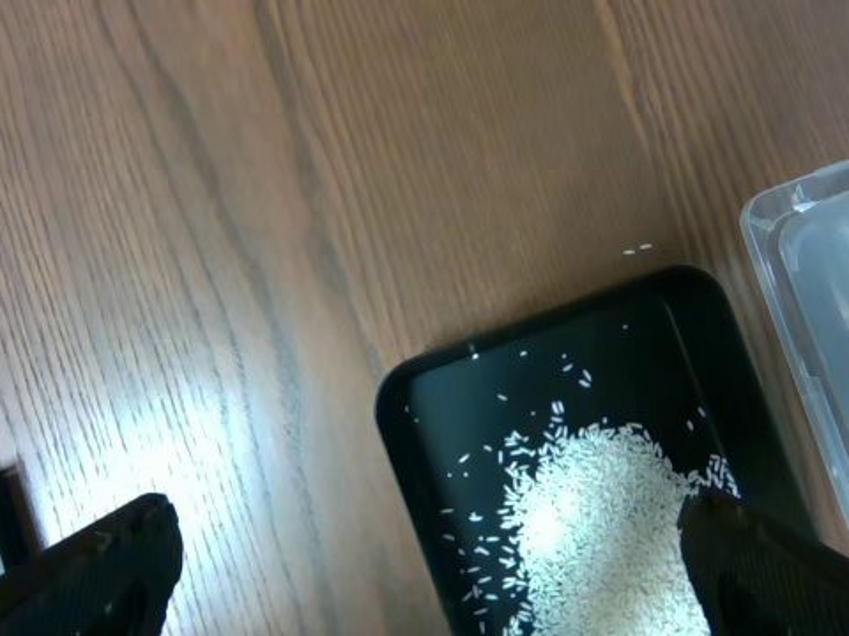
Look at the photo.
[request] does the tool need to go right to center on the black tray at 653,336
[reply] yes
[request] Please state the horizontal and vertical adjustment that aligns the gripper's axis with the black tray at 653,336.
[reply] right by 13 cm; down by 8 cm
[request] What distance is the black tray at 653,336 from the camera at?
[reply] about 32 cm
